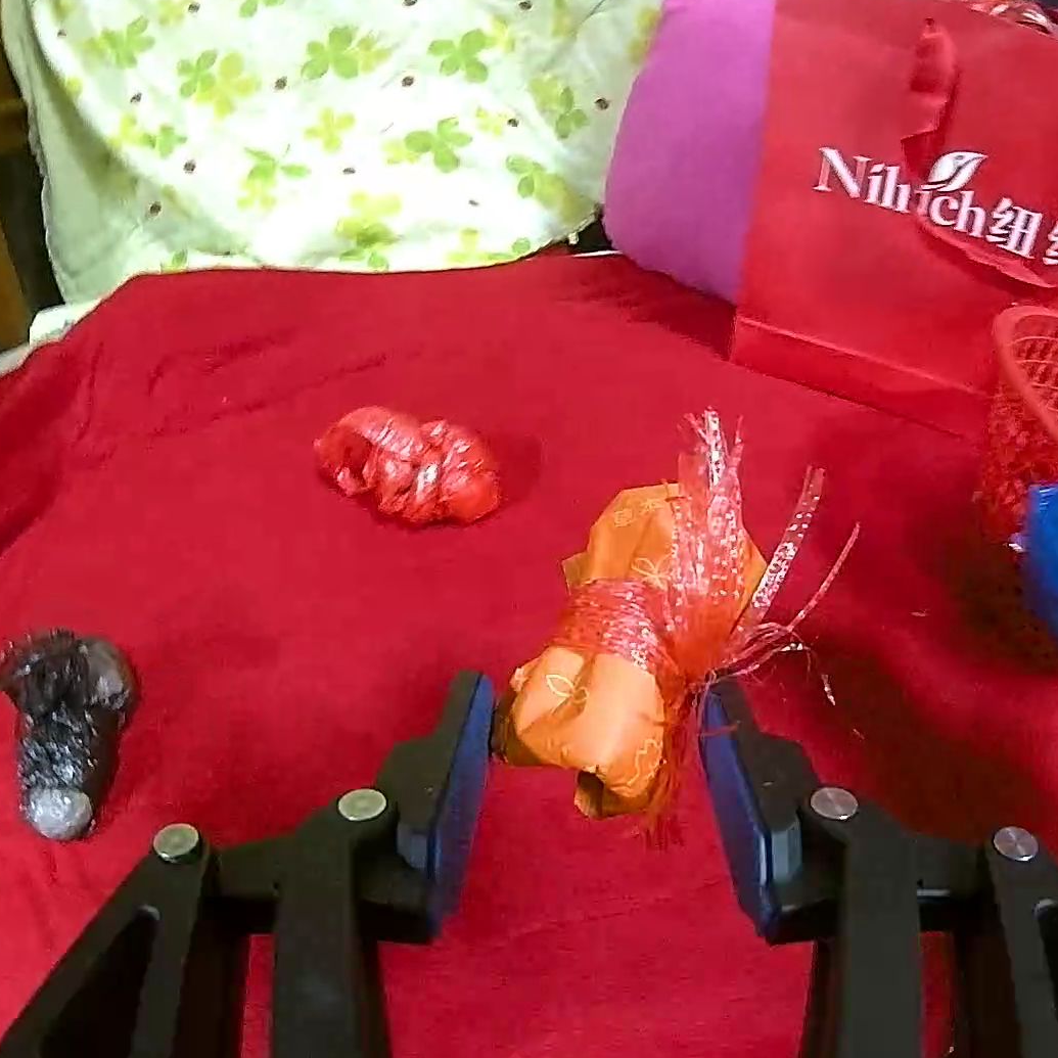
(1) Within the frame, could more equal-width items be lined up side by side to the right of the red cloth at pixel (263, 558) than to its left?
Solution: yes
(2) Swinging the camera right or left would put the red paper gift bag at pixel (977, 203) closer to the centre of view. Which is it?
Solution: right
